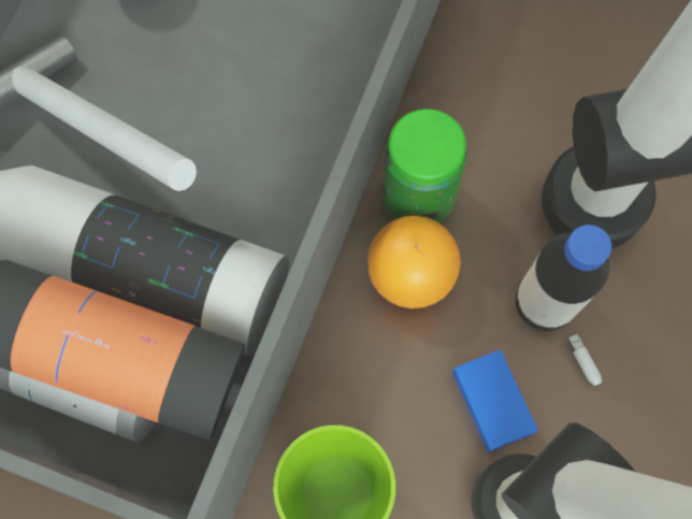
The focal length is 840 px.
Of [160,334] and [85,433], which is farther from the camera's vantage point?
[85,433]

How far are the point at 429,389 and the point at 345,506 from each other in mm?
121

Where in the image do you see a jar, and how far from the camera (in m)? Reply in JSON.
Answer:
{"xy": [423, 166], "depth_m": 0.656}

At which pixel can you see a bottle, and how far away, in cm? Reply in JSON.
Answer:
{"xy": [564, 278], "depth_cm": 61.6}

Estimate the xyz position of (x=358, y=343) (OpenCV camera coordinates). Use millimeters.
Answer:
(11, 73, 725)

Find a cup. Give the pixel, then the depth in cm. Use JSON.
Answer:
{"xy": [334, 488], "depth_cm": 68.3}

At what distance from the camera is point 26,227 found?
671 mm

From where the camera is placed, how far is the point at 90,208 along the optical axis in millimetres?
675

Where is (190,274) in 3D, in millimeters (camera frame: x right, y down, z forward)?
(-121, 12, 653)

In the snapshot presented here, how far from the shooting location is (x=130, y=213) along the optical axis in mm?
678

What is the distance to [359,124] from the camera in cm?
65.8

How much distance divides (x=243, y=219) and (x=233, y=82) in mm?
142

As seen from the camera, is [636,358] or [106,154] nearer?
[636,358]

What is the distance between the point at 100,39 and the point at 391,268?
0.384 metres

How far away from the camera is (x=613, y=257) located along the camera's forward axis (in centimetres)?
74.6

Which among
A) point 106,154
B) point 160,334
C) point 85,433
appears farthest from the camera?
point 106,154

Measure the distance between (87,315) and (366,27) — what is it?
407 mm

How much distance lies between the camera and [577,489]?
17.79 inches

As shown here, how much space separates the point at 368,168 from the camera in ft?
2.457

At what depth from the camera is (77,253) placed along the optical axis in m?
0.665
